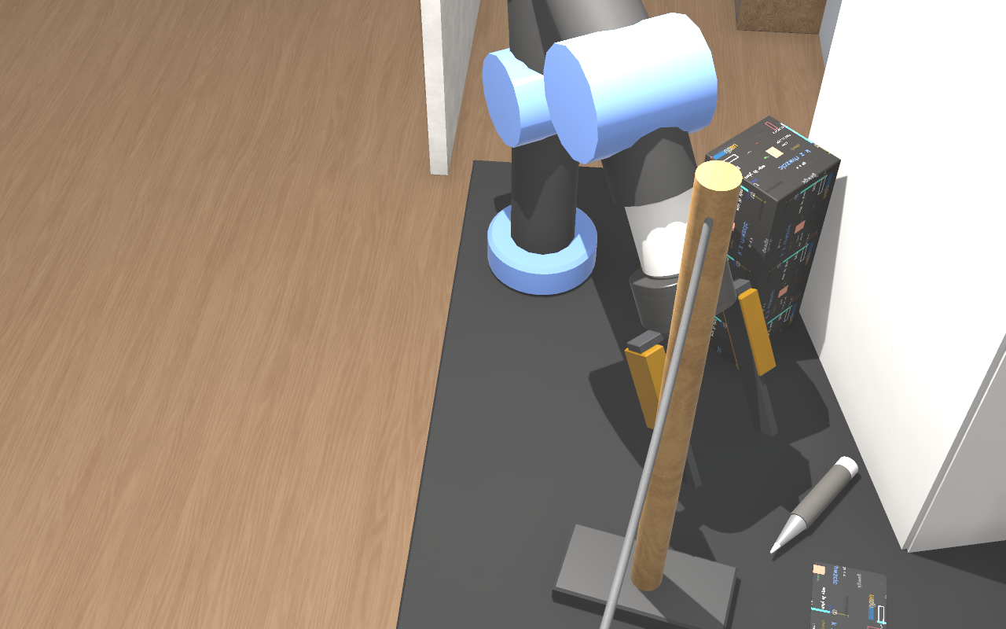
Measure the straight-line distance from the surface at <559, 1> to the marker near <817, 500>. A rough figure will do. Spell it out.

forty-three centimetres

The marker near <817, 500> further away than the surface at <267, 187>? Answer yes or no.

no

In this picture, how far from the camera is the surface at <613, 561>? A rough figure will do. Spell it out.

eighty-seven centimetres

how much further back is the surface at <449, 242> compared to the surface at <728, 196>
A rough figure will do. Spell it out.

one hundred forty-six centimetres

